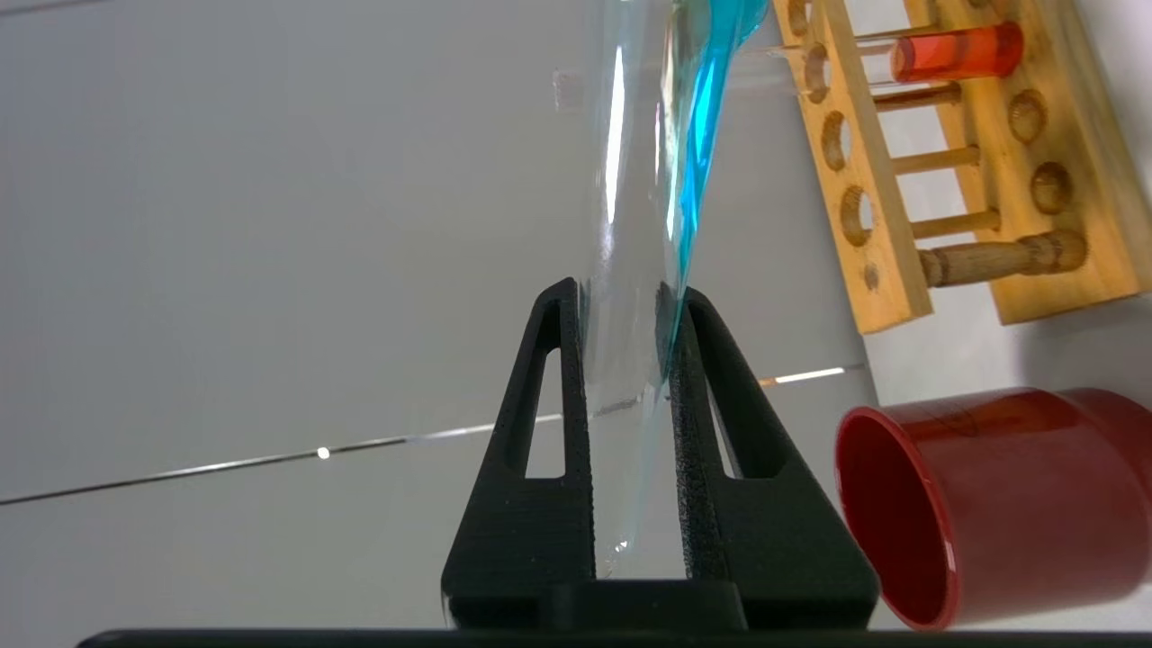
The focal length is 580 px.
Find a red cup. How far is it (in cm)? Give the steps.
Location: (994, 480)
Edges: (988, 392), (1014, 614)
Size in the image = sqrt((1014 - 988)^2 + (614 - 392)^2) = 224 px
Actual size: about 7.6 cm
Depth = focal length * actual size / size in the image = 580 * 7.6 / 224 = 19.7 cm
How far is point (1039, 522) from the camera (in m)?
0.184
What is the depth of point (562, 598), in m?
0.061
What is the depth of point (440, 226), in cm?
44.4
